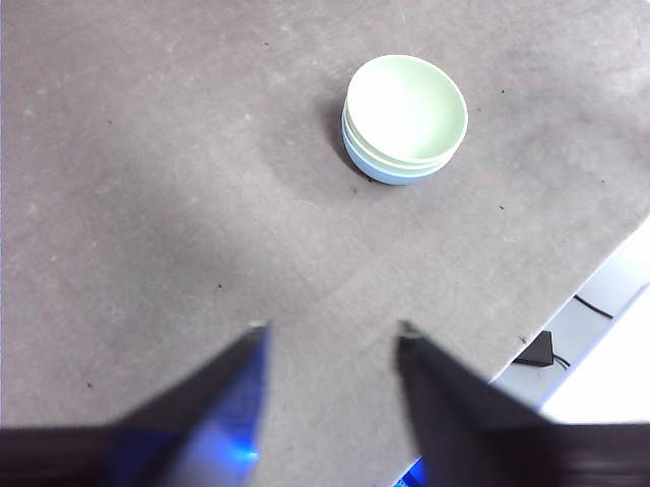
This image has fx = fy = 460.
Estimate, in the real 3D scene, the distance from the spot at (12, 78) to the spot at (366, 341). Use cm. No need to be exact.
52 cm or so.
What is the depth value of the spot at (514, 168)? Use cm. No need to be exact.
About 60 cm from the camera.
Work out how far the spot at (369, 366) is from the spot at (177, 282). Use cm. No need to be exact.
They're about 22 cm apart.
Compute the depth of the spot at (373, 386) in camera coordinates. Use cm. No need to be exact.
Depth: 46 cm.
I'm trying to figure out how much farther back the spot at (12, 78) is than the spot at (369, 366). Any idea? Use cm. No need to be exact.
The spot at (12, 78) sits 8 cm further back.
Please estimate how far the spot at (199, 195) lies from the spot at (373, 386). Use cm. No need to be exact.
Around 28 cm.
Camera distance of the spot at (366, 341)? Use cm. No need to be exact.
Looks like 48 cm.
